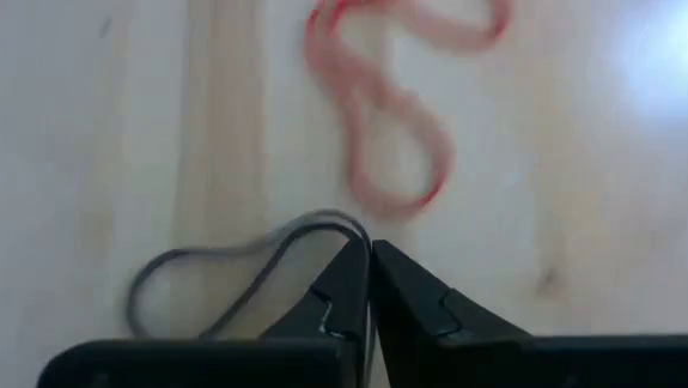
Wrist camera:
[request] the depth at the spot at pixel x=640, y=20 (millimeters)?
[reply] Roughly 147 mm from the viewpoint.
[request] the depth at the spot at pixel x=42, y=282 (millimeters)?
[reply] Roughly 106 mm from the viewpoint.
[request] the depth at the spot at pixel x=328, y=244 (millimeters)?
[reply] Roughly 115 mm from the viewpoint.
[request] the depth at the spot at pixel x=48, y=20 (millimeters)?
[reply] Roughly 131 mm from the viewpoint.
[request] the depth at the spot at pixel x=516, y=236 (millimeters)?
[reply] Roughly 119 mm from the viewpoint.
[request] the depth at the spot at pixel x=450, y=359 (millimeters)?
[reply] Roughly 57 mm from the viewpoint.
